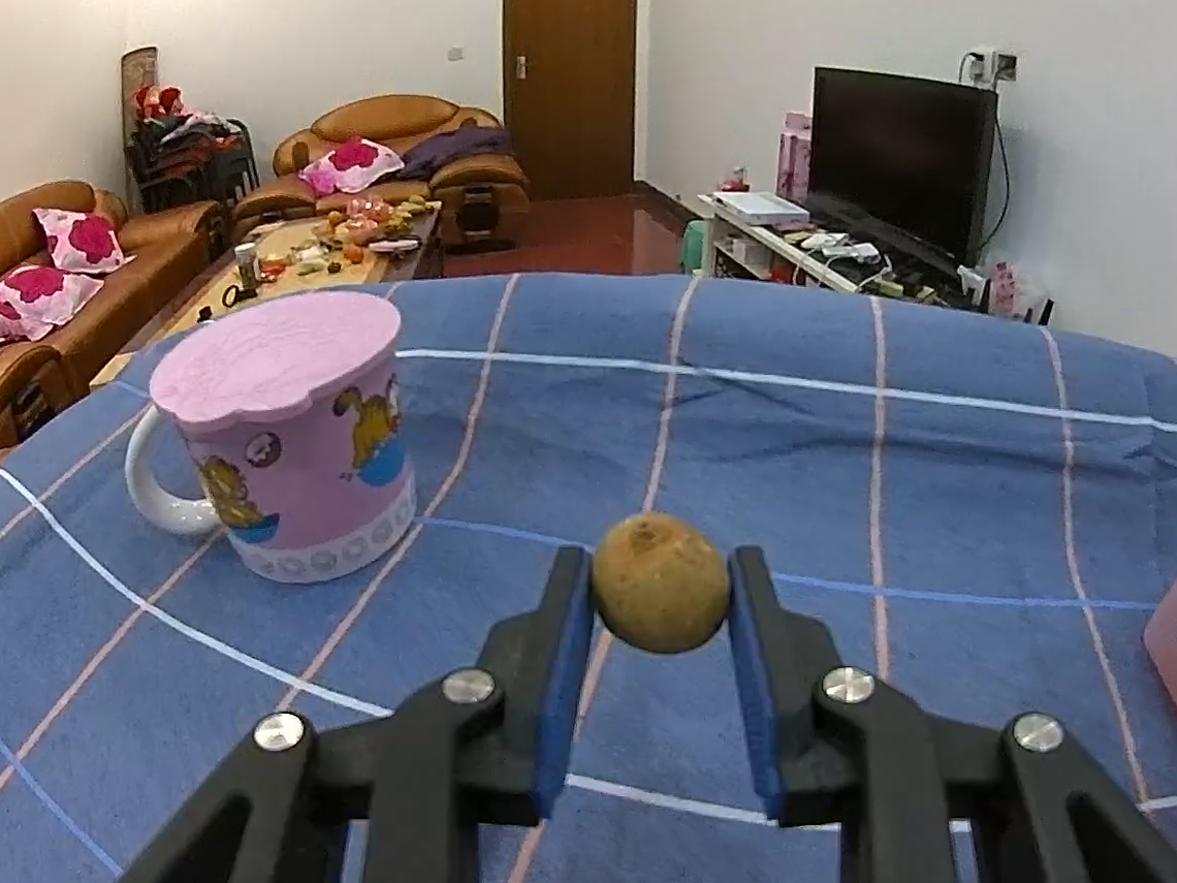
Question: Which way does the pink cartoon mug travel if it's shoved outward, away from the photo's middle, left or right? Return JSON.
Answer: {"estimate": "left"}

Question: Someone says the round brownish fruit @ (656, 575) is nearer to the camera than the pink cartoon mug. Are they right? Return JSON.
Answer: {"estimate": "yes"}

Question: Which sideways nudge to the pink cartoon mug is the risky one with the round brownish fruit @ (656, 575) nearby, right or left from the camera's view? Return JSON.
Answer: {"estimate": "right"}

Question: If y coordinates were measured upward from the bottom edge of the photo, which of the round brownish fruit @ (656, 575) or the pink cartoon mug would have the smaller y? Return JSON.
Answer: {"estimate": "the round brownish fruit"}

